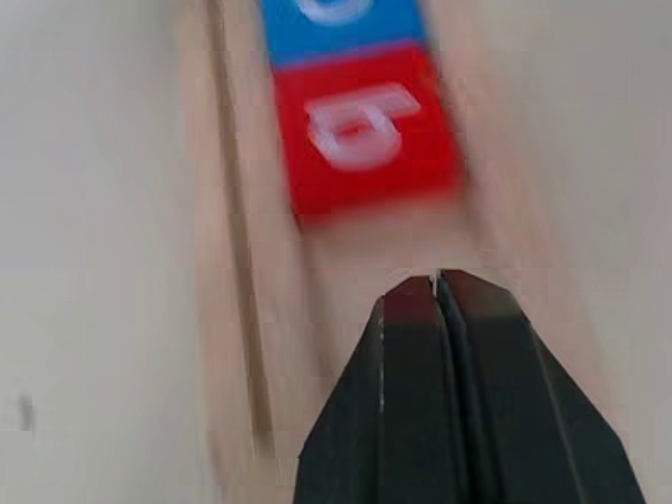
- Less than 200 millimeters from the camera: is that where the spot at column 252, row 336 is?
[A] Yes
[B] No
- [A]
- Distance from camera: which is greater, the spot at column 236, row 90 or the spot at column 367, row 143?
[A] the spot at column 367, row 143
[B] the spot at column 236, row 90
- [B]
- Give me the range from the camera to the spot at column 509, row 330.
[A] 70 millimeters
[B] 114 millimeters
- [A]
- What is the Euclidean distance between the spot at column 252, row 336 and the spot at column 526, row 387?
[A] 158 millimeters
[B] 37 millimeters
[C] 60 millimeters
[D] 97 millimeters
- [C]
